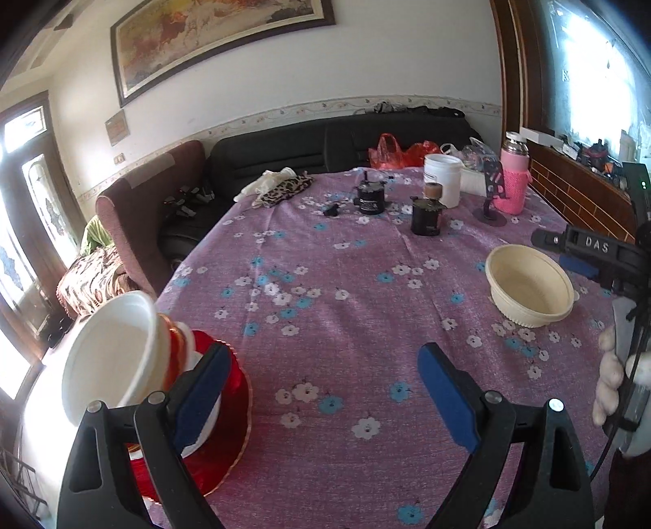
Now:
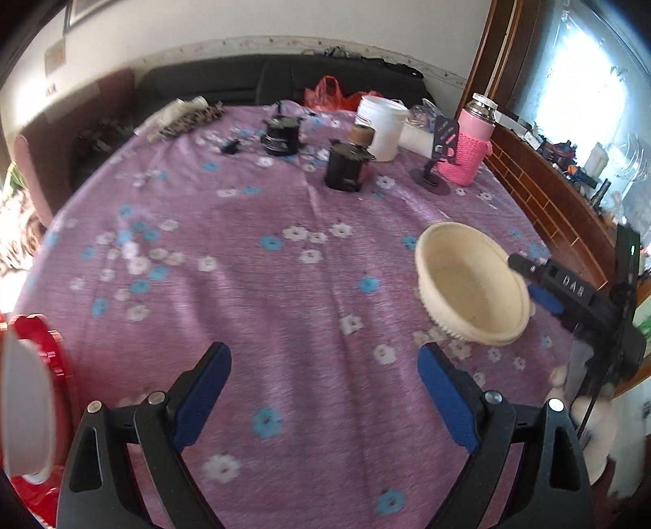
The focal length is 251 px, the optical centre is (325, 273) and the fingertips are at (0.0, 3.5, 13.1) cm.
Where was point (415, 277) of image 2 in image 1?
[488, 289]
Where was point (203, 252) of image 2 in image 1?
[335, 287]
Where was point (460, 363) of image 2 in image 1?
[528, 344]
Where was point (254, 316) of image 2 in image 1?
[383, 325]
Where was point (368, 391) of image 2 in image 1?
[466, 366]
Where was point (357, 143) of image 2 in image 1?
[431, 197]
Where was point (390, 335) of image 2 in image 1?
[476, 328]
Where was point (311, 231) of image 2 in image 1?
[411, 267]
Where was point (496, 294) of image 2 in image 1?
[549, 290]
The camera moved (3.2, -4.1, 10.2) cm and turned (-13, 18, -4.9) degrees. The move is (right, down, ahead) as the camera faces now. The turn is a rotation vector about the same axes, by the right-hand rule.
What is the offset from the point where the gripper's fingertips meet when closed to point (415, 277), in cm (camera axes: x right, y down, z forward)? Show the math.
Match in image 1: (488, 289)
Lens distortion: too large to triangulate
Depth ≈ 25.8 cm
Right of the camera ≈ 9.8 cm
Down from the camera ≈ 0.4 cm
Offset = (right, down, depth) - fingertips = (9.8, 0.4, 25.8) - (0.0, 3.5, 13.1) = (9.8, -3.1, 12.7) cm
If I closed now, would that point be between the fingertips? no
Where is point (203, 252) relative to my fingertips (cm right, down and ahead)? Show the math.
Match in image 1: (335, 287)
Lens distortion: too large to triangulate
Depth ≈ 23.5 cm
Right of the camera ≈ -12.5 cm
Down from the camera ≈ -2.2 cm
Offset = (right, down, depth) - fingertips = (-12.5, -2.2, 23.5) - (0.0, 3.5, 13.1) = (-12.5, -5.7, 10.4) cm
If I closed now, would that point be between the fingertips? no
